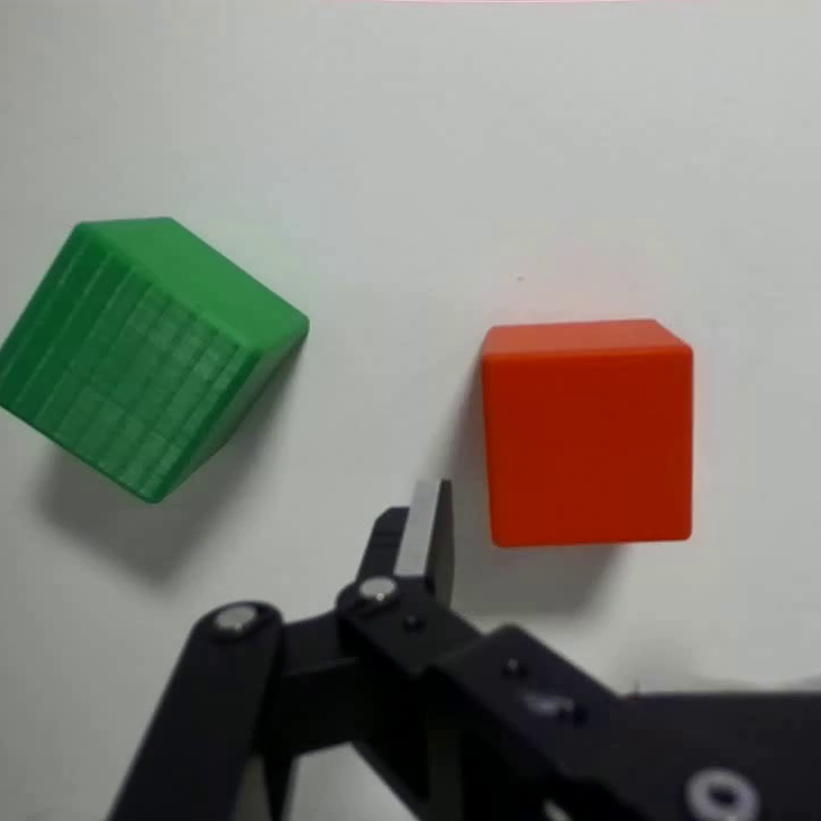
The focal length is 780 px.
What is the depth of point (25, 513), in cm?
24.2
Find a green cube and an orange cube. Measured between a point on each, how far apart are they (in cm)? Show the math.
Green cube: at (132, 354), depth ~ 17.8 cm
Orange cube: at (587, 449), depth ~ 18.3 cm
Gap across the image ~ 10.6 cm
Depth gap = 18.3 - 17.8 = 0.5 cm
Total distance = sqrt(gap across the image**2 + depth gap**2) = sqrt(10.6**2 + 0.5**2) = 10.6 cm
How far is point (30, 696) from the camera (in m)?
0.257
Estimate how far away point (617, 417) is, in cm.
18.2
